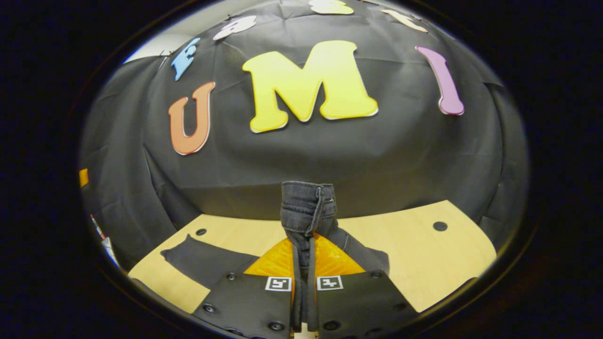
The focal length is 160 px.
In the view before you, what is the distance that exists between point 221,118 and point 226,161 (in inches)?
6.54

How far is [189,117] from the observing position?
41.2 cm

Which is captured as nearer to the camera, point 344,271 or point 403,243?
point 344,271

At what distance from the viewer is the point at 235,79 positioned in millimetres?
374

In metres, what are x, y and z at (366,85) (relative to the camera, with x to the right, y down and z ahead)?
(0.186, -0.285, 0.336)

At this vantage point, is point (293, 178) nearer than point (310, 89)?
No

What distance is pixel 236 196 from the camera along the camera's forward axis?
1.656 ft

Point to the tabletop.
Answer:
(440, 225)

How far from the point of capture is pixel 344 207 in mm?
496

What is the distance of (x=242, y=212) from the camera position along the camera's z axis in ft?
1.785

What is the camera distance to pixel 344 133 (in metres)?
0.388

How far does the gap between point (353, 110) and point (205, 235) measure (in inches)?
29.17

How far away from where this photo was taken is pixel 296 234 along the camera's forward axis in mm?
124

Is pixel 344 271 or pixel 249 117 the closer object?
pixel 344 271

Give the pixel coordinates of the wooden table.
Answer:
[415, 263]

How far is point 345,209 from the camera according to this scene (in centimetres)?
50.0

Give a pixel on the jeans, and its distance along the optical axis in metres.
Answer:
(306,204), 0.127 metres

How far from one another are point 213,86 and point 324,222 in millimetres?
584

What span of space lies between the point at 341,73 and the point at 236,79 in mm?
334

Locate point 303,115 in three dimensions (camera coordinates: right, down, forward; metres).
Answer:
(0.003, -0.180, 0.383)
